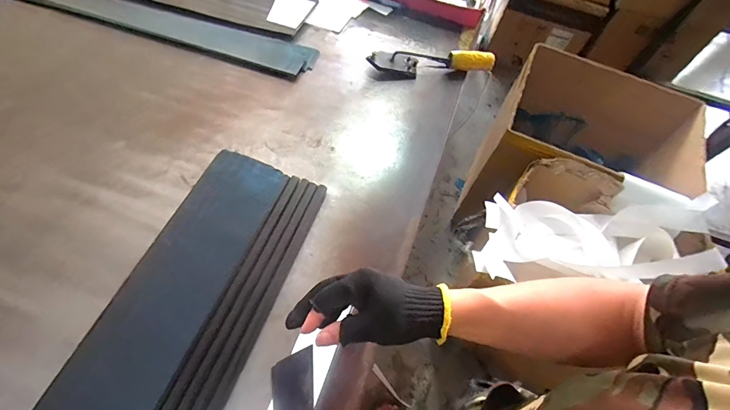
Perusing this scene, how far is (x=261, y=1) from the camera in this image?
86.1cm

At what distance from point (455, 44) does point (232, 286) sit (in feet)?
2.366

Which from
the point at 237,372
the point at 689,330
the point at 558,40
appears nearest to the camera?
the point at 689,330

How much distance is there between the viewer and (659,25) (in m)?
1.598

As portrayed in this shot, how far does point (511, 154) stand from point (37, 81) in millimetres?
1145

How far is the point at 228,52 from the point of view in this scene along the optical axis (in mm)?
794

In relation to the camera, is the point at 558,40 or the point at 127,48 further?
the point at 558,40

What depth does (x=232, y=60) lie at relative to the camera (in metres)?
0.782

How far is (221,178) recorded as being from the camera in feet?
1.992

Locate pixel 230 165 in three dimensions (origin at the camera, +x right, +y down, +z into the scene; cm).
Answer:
(-22.7, -6.6, 61.7)

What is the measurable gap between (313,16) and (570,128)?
1220 mm

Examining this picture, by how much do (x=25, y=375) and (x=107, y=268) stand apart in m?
0.156

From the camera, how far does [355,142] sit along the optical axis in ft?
2.295

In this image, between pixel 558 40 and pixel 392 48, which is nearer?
pixel 392 48

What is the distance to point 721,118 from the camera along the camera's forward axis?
1680 millimetres

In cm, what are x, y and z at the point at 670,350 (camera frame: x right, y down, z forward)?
(24.4, 11.6, 29.3)

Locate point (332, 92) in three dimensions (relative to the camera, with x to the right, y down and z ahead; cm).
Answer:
(-6.7, -23.3, 75.7)

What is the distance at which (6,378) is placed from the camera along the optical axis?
1.551 feet

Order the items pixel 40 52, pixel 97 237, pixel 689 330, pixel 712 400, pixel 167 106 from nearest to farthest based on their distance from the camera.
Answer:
pixel 712 400
pixel 689 330
pixel 97 237
pixel 167 106
pixel 40 52

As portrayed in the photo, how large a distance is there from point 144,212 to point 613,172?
1086 mm

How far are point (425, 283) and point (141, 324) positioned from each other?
41.78 inches

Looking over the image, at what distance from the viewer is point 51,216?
579 mm

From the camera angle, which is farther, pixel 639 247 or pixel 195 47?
pixel 639 247
